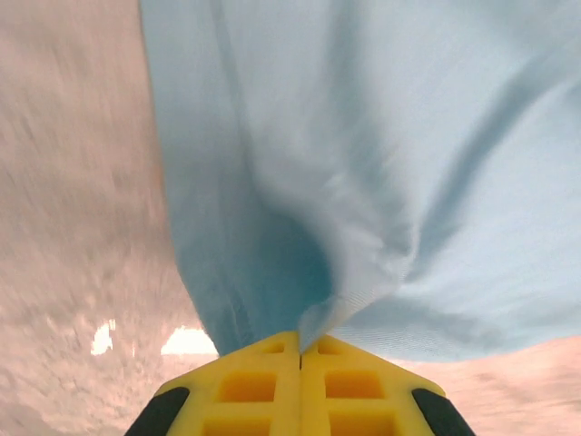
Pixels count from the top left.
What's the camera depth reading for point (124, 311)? 13.9 cm
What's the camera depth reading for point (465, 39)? 15.2 cm
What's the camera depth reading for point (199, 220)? 14.1 cm
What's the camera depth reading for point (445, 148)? 15.8 cm
